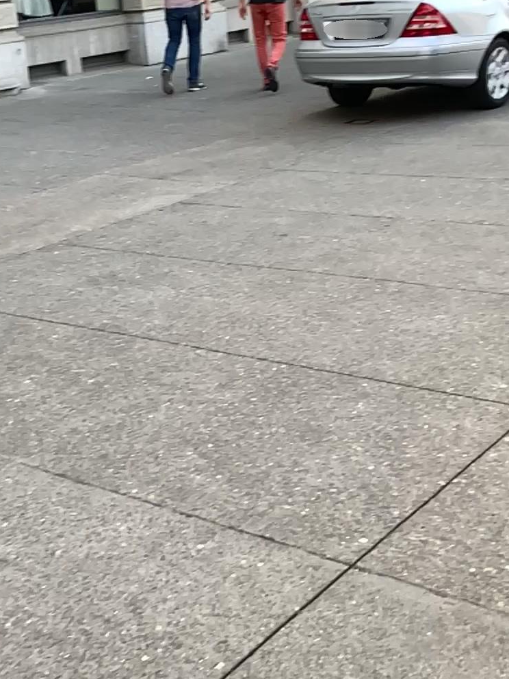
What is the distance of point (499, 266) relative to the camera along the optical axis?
16.6 feet

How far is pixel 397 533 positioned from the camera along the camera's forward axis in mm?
2847

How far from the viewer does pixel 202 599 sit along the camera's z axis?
2.61 metres

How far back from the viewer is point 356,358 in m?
4.09

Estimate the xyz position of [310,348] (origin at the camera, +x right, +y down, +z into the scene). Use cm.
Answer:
(21, 3, 423)

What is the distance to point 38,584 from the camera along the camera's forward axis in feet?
8.94

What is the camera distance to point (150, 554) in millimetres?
2837

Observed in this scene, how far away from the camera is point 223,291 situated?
500 cm

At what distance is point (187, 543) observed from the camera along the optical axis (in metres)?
2.88

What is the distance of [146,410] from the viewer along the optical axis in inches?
148
